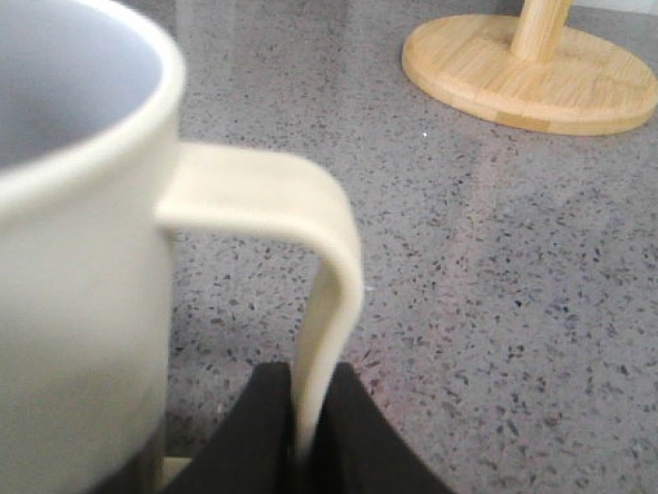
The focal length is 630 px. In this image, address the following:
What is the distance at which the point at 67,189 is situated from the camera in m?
0.063

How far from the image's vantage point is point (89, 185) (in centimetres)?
6.5

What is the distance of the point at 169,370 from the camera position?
16.4 cm

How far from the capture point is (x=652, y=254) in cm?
23.3

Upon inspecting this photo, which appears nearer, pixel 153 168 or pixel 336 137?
pixel 153 168

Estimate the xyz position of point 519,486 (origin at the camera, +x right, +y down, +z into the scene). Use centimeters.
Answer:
(4.4, 5.6, 15.0)

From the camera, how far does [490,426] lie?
0.163m

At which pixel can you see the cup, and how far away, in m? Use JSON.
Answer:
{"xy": [22, 219], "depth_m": 0.060}

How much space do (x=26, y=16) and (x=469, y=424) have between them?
0.132 m

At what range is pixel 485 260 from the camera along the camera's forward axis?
218mm

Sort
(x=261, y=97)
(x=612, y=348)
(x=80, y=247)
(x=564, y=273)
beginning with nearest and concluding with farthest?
(x=80, y=247) < (x=612, y=348) < (x=564, y=273) < (x=261, y=97)

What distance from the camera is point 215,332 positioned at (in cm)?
17.6

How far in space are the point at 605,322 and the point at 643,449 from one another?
46 millimetres

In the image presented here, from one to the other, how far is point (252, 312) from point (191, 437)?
1.79 inches

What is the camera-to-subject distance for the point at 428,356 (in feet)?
0.589

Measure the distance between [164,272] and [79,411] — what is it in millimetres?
20

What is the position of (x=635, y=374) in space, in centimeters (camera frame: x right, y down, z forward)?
(8.6, 3.6, 18.4)

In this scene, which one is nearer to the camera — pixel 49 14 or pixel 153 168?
pixel 153 168
